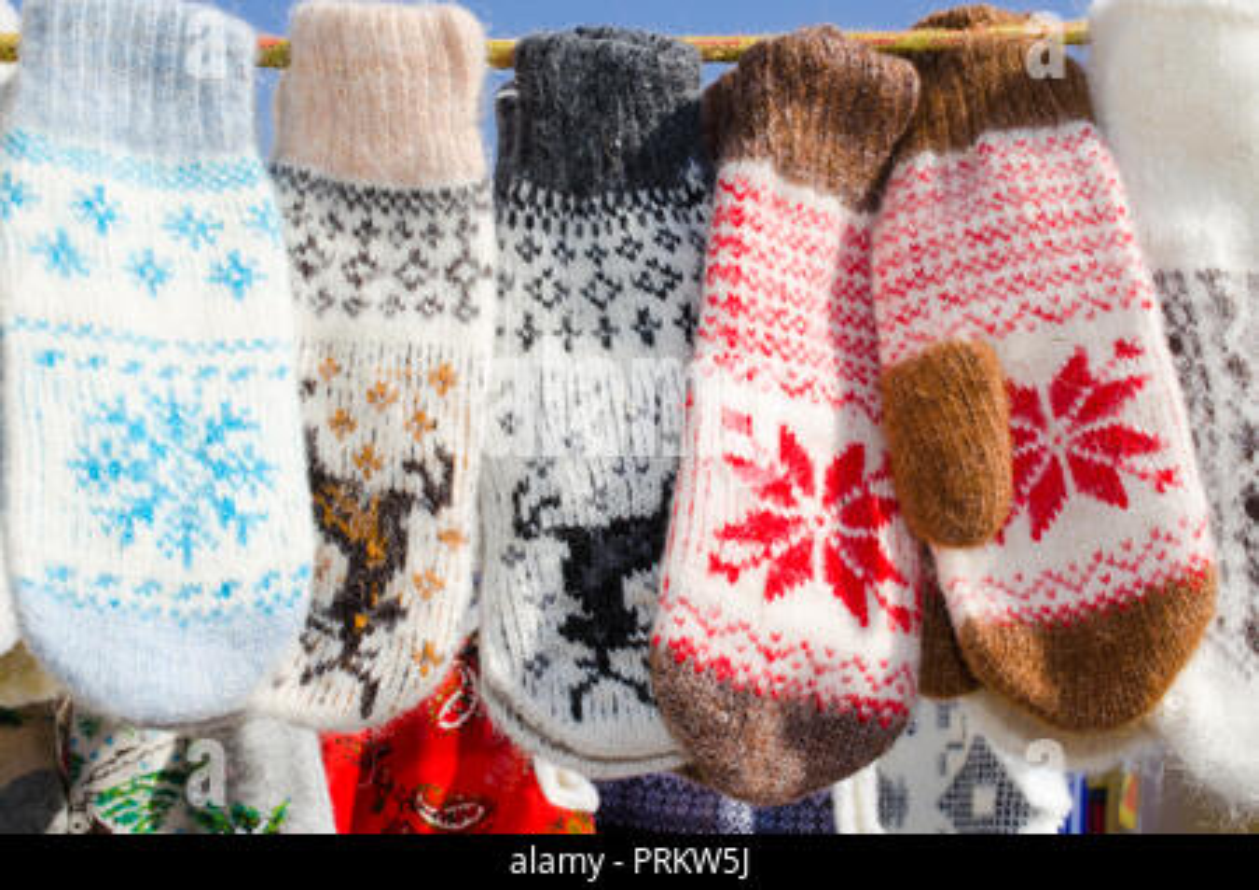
Relative to the camera, the surface at <110, 605> sits at a depth of 20 inches.
Relative to the camera, the knitted mitten at pixel <793, 443> sits at a depth of 21 inches.
Relative to the camera, the mitten cuff at pixel <812, 110> sits at a depth of 23 inches.
